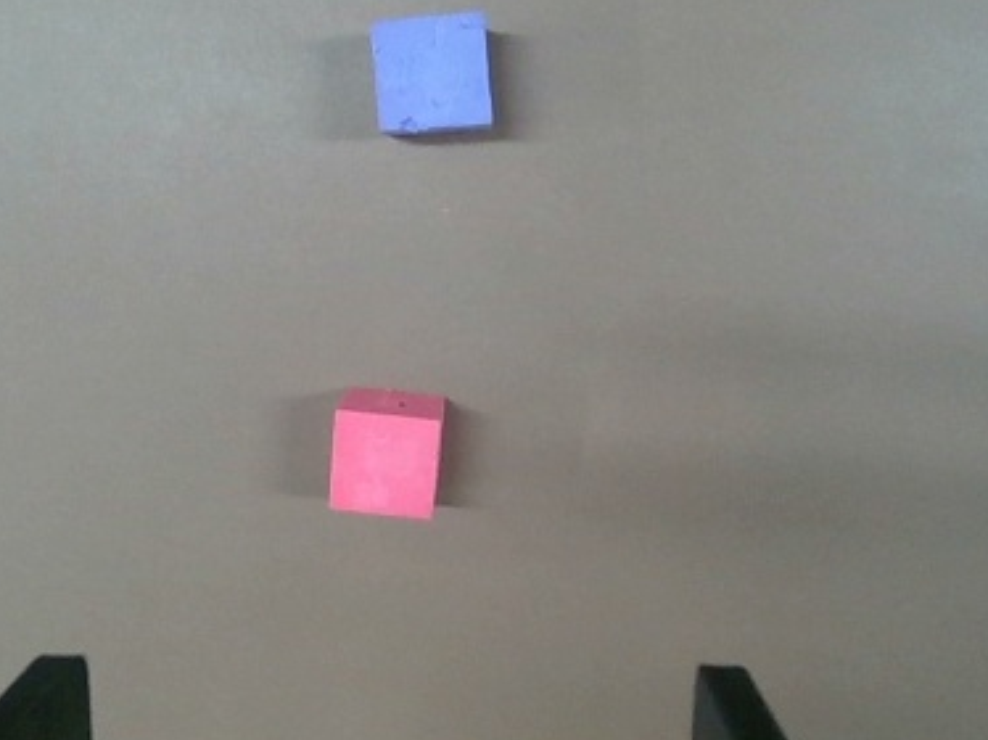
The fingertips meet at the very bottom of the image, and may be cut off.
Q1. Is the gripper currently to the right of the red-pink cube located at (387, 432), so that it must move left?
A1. yes

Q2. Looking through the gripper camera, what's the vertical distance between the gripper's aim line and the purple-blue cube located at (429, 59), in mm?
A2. up: 176 millimetres

